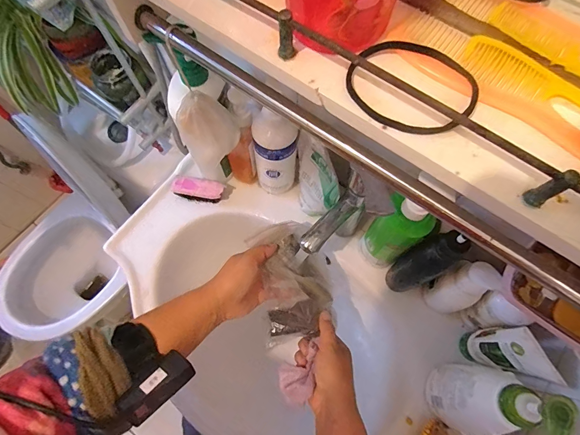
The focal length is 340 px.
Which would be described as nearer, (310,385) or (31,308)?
(310,385)

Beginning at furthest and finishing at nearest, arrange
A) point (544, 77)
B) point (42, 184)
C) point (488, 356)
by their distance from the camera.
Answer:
point (42, 184) → point (488, 356) → point (544, 77)

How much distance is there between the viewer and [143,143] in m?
0.81

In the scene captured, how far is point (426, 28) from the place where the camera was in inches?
9.69

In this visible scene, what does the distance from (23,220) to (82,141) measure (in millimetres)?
864

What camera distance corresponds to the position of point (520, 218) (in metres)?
0.21

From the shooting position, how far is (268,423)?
505 millimetres

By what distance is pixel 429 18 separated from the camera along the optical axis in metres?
0.25

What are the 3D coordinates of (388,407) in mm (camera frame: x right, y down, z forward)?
(148, 287, 519)

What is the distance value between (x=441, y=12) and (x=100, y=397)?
433 millimetres

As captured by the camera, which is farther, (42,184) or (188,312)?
(42,184)

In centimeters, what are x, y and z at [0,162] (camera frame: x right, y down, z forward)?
(-106.4, -20.3, 126.1)

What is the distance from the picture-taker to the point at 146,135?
0.81 meters

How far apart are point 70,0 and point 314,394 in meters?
0.63

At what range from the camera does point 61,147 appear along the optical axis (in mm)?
922

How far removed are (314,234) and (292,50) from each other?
0.857 ft

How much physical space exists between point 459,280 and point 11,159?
151.9 cm

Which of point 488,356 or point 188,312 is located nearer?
point 188,312

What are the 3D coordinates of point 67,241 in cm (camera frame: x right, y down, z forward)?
(-78.3, 8.3, 120.7)

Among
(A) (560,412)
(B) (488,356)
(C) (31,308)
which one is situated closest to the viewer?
(A) (560,412)

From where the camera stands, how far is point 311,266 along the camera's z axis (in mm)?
489

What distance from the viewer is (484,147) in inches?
8.65

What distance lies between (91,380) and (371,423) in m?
0.41
